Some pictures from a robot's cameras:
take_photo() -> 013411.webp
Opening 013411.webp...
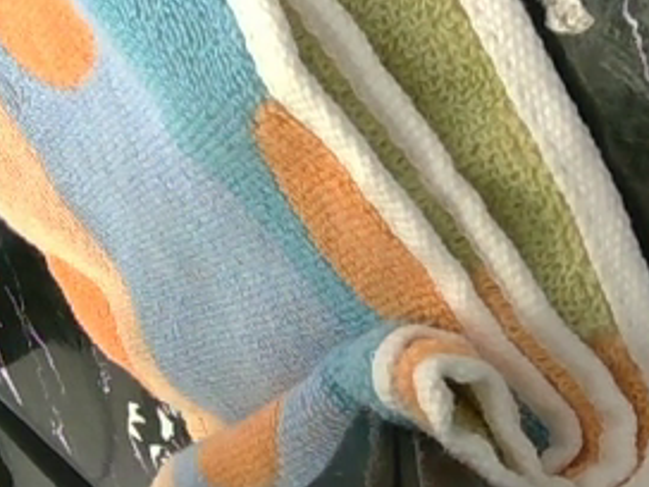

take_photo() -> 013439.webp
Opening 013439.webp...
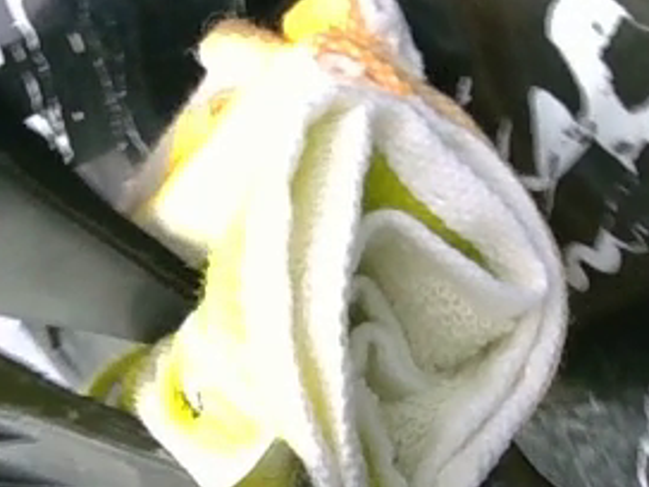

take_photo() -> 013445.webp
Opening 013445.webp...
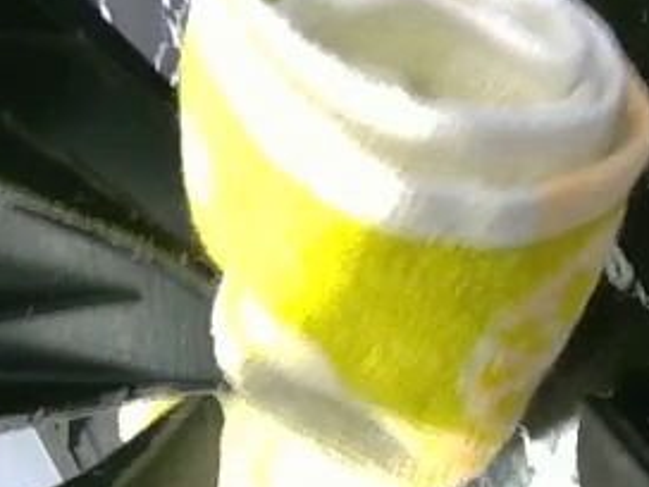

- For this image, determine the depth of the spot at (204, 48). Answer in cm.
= 10.8
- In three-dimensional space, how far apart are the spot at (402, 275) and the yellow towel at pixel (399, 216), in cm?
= 1.0
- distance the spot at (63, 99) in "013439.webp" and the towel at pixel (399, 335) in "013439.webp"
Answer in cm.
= 16.8
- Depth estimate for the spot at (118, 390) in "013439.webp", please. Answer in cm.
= 18.5
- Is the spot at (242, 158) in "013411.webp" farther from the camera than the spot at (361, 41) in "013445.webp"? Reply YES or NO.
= YES
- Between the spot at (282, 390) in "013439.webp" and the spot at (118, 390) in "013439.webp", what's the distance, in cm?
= 8.9
